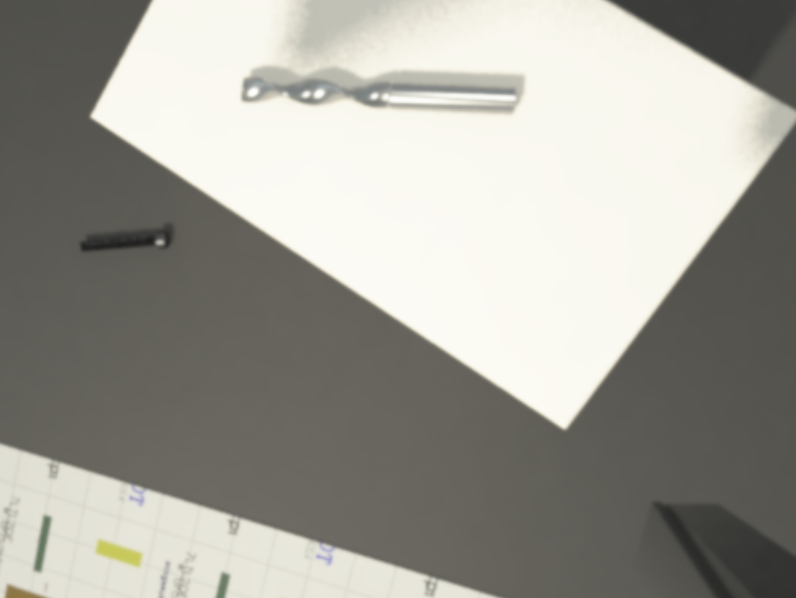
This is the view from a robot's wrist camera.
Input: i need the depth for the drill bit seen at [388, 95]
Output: approximately 175 mm
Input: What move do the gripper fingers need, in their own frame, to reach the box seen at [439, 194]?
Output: right by 38 mm / up by 15 mm / forward by 101 mm
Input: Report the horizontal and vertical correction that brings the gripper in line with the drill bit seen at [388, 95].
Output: right by 25 mm / up by 37 mm
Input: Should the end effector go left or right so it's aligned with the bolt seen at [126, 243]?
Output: left
